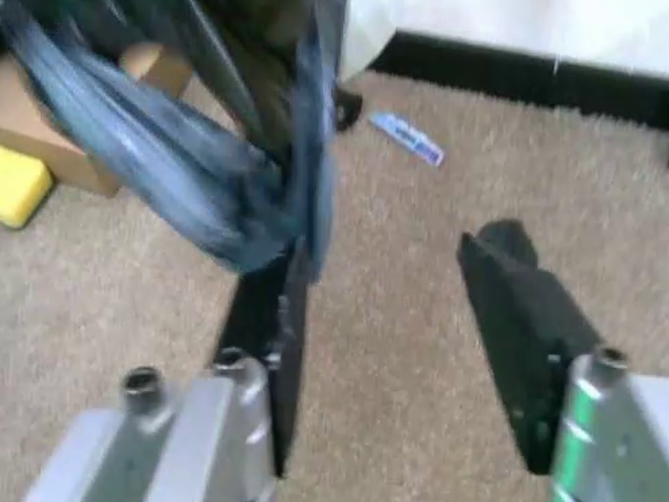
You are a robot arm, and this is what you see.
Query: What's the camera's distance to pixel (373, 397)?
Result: 41.3cm
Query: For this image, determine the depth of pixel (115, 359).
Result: 45.1cm
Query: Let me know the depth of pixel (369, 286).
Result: 46.9cm
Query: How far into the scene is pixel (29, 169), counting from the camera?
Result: 55.0cm
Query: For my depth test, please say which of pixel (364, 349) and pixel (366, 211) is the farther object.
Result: Pixel (366, 211)
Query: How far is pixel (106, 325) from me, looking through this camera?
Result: 47.0cm
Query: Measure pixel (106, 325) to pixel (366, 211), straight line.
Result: 30.2cm
